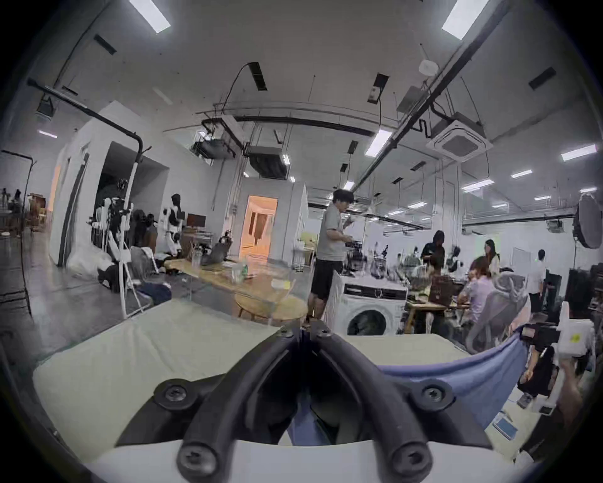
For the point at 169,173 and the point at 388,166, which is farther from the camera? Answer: the point at 388,166
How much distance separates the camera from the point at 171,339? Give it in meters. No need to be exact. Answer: 0.6 m
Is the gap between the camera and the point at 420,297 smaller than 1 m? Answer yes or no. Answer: no
